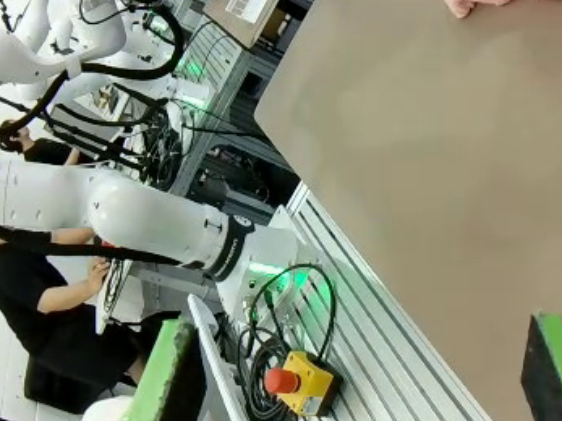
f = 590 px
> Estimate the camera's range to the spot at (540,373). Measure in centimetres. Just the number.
11.9
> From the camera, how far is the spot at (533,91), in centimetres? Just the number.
52.6
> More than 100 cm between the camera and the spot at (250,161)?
Yes.
